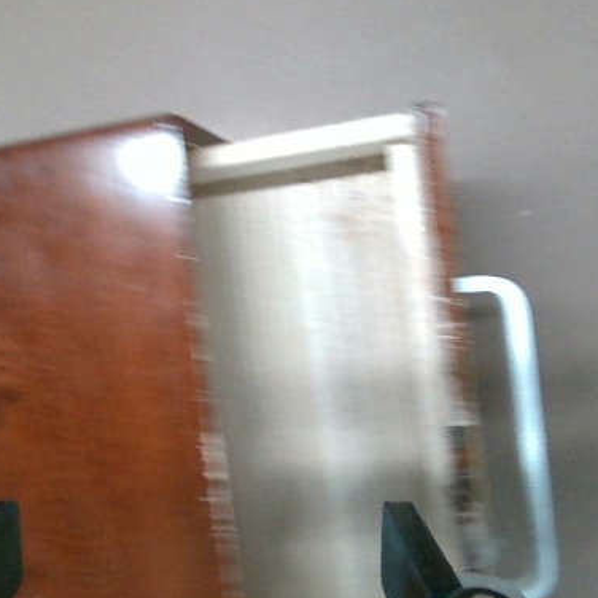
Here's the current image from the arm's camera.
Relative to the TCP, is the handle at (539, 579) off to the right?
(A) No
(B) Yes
(B)
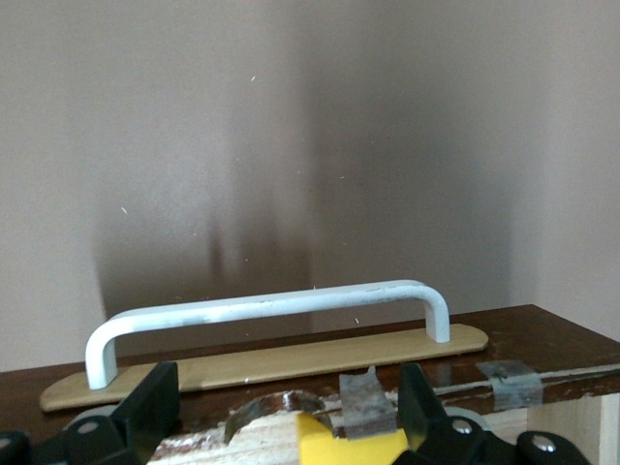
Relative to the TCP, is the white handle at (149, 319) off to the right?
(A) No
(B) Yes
(A)
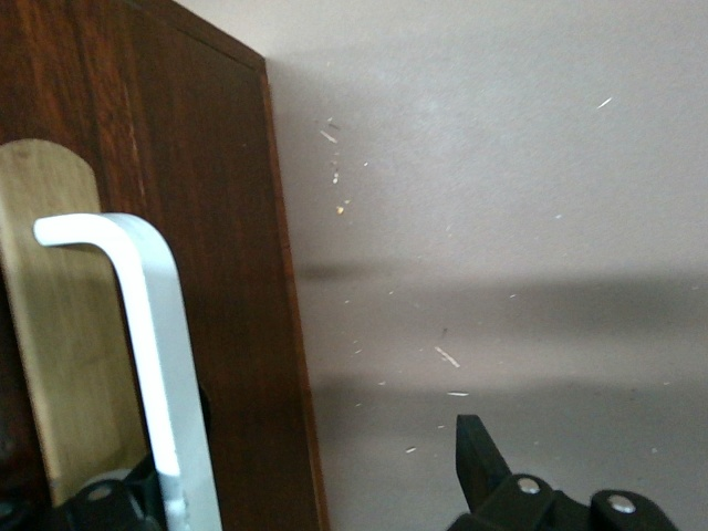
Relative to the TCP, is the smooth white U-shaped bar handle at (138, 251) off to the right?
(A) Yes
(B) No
(B)
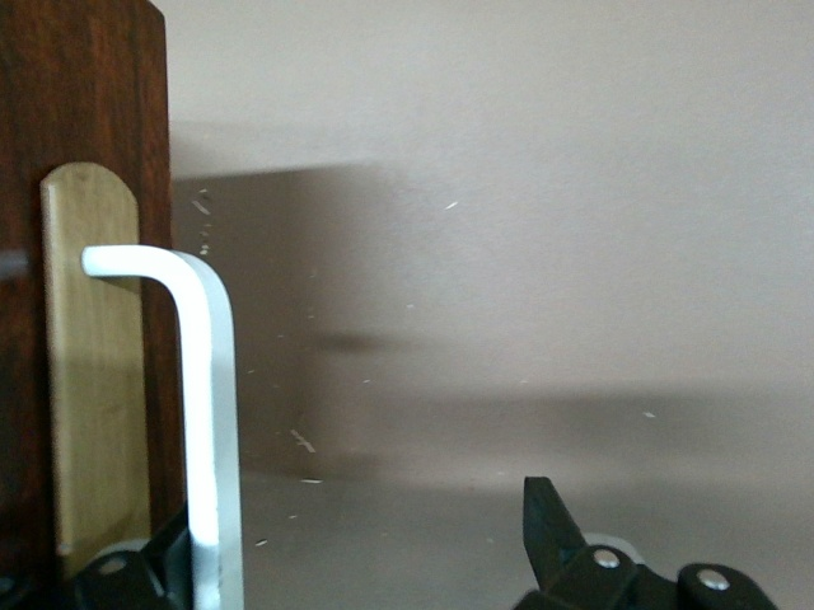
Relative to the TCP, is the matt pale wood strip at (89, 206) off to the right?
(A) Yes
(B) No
(B)
